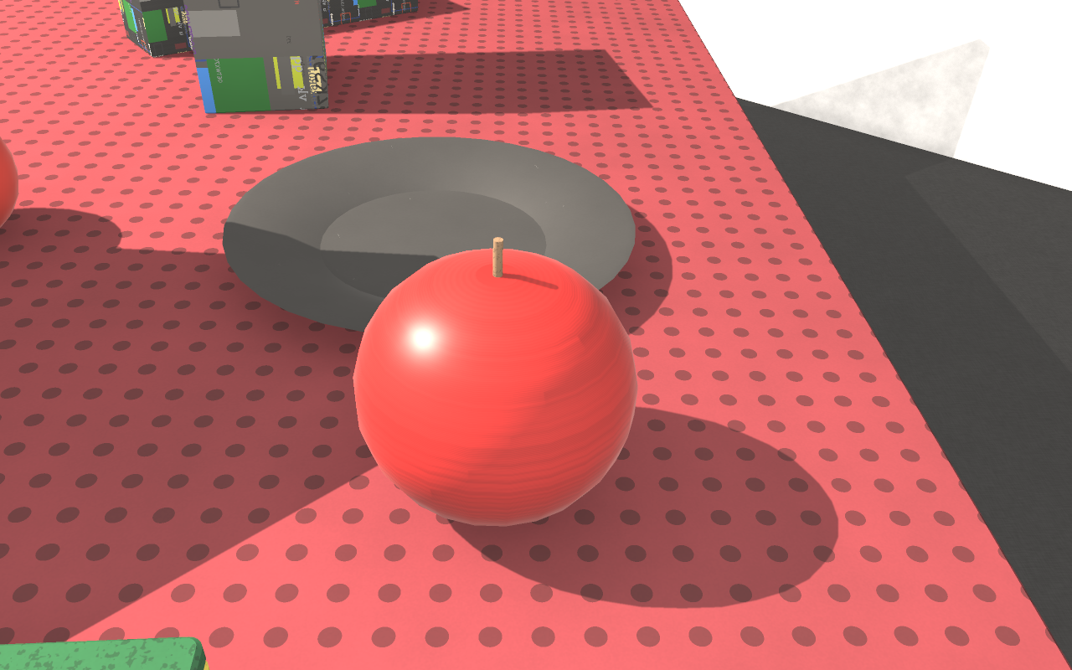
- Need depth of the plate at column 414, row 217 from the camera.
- In camera coordinates, the plate at column 414, row 217 has a depth of 38.2cm.
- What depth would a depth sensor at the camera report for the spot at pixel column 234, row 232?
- Relative to the camera, the spot at pixel column 234, row 232 sits at a depth of 34.4cm.
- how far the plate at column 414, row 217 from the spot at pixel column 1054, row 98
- Measured point to point, the plate at column 414, row 217 and the spot at pixel column 1054, row 98 are 206.3cm apart.
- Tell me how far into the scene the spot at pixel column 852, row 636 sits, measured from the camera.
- The depth of the spot at pixel column 852, row 636 is 21.9cm.
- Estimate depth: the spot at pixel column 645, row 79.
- The depth of the spot at pixel column 645, row 79 is 54.8cm.
